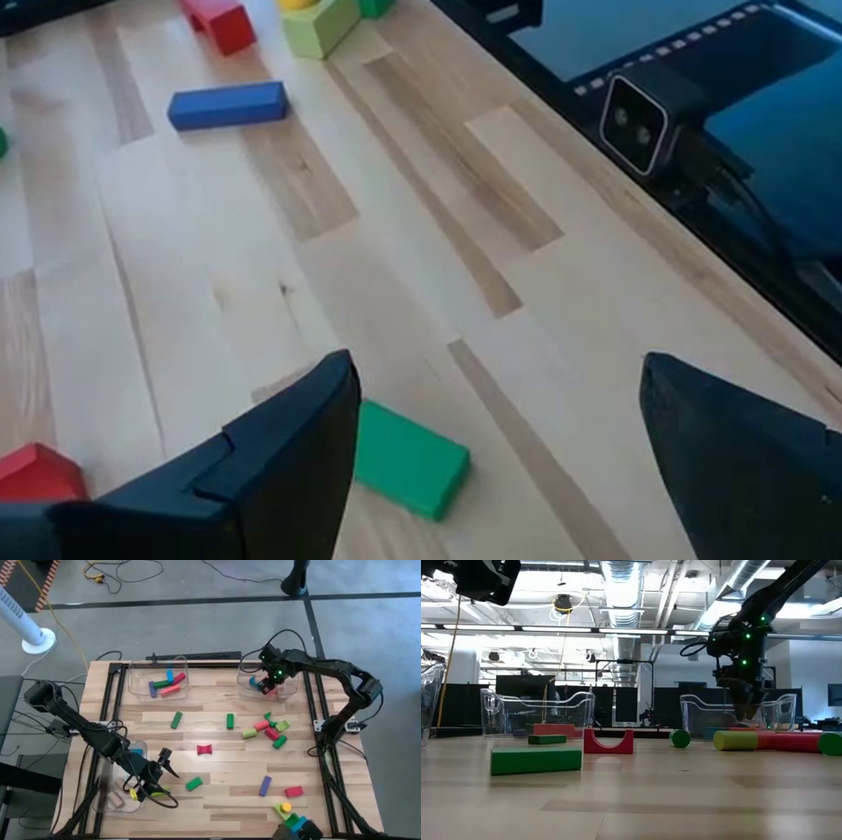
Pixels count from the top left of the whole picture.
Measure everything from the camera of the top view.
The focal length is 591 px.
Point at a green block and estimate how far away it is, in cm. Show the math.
Pixel: (402, 461)
Edge pixels: (385, 496), (421, 424)
Apparent size = √((421 − 385)² + (496 − 424)²) = 80 px
Actual size ≈ 3.1 cm
Distance from the camera = focal length × actual size / apparent size = 591 × 3.1 / 80 = 22.9 cm
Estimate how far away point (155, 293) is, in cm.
31.3
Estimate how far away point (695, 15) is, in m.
1.823
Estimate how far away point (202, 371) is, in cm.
28.1
